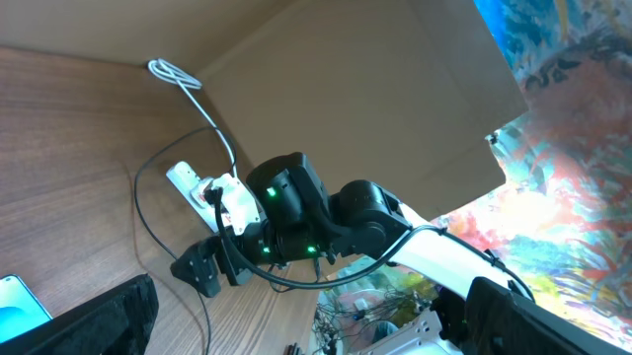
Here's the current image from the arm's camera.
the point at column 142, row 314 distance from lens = 8.7 cm.
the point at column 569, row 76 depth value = 210.7 cm.
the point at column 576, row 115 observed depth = 215.4 cm.
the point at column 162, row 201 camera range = 59.7 cm.
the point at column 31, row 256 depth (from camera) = 36.6 cm.
